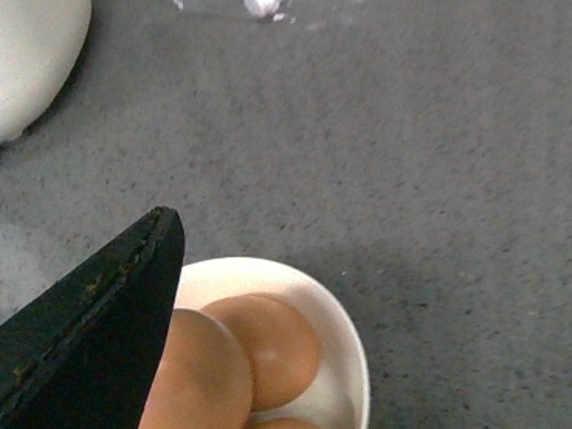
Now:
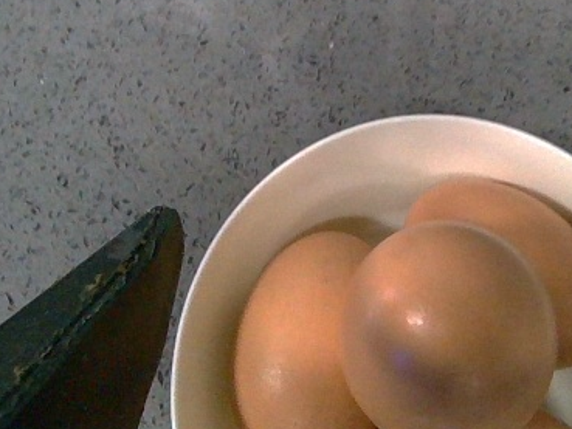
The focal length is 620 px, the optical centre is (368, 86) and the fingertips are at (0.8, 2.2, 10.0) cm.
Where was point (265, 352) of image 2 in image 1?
out of view
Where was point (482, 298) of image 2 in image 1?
[200, 354]
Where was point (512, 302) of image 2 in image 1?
[217, 352]
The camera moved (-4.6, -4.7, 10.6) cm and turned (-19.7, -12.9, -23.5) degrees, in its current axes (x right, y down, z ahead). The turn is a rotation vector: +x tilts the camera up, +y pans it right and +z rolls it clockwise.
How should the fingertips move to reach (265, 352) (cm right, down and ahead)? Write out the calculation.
In image 1: out of view, so can't triangulate
Estimated depth: about 14.1 cm
Right of the camera = (x - centre x) * depth / focal length = (265 - 368) * 14.1 / 620 = -2.3 cm
Down from the camera = (y - centre y) * depth / focal length = (352 - 86) * 14.1 / 620 = 6.0 cm
Offset = (right, down, depth) - fingertips = (-2.3, 6.0, 14.1) - (0.8, 2.2, 10.0) = (-3.1, 3.8, 4.1) cm
Between the fingers? no
